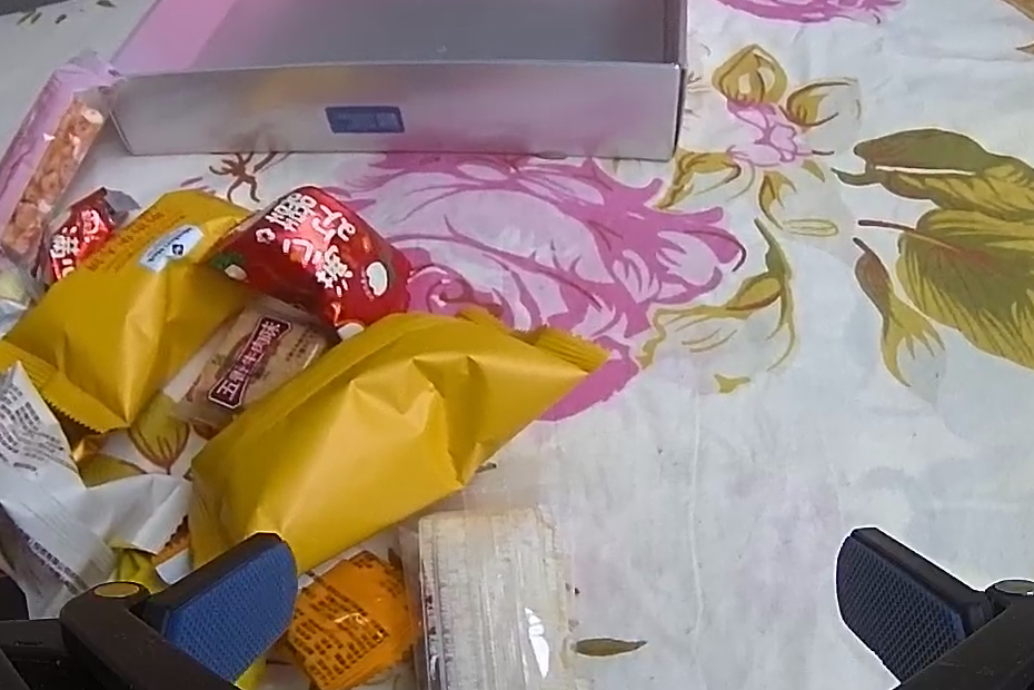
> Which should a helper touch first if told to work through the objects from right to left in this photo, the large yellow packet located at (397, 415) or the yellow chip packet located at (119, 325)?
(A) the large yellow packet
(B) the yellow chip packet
A
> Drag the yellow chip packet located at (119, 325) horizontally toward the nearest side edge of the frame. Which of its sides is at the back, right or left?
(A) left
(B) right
B
